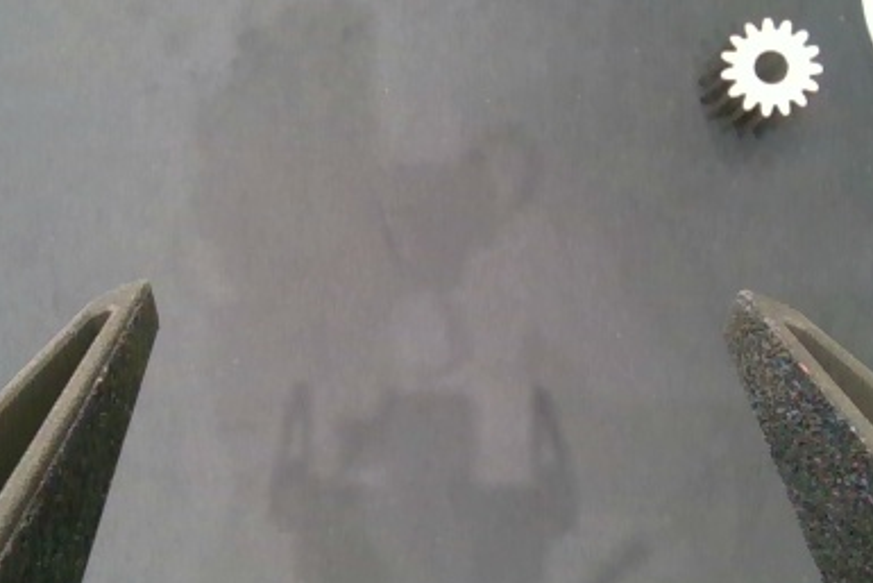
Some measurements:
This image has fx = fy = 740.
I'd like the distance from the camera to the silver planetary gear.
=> 310 millimeters
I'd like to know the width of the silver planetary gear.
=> 41 millimeters
